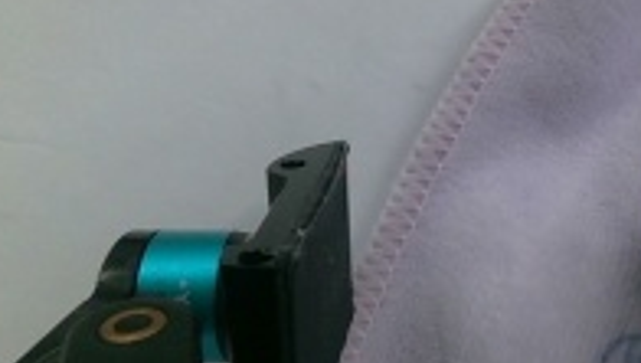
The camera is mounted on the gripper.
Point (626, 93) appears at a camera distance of 116 mm.
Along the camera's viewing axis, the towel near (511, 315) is 89 mm out.
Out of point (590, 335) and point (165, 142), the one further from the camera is point (165, 142).
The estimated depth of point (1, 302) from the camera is 112 mm.
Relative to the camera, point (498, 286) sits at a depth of 91 mm.
